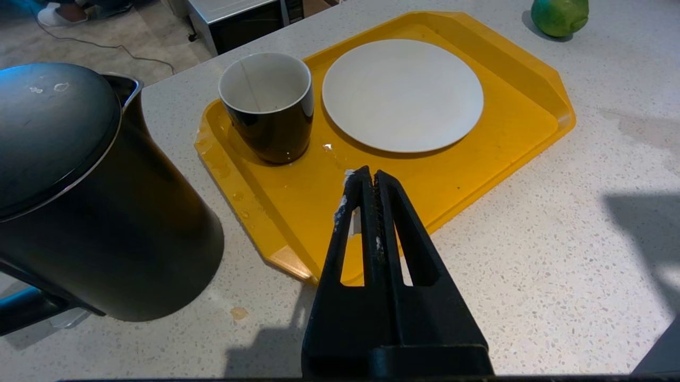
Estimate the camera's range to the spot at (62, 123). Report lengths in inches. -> The camera is 7.6 inches from the spot at (62, 123).
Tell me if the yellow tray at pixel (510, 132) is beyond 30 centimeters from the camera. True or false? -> true
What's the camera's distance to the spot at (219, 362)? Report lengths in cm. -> It's about 29.7 centimeters away.
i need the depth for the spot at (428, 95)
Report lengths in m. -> Roughly 0.453 meters.
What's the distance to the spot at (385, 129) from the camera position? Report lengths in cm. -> 42.0 centimeters from the camera.
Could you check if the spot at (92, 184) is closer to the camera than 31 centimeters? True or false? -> true
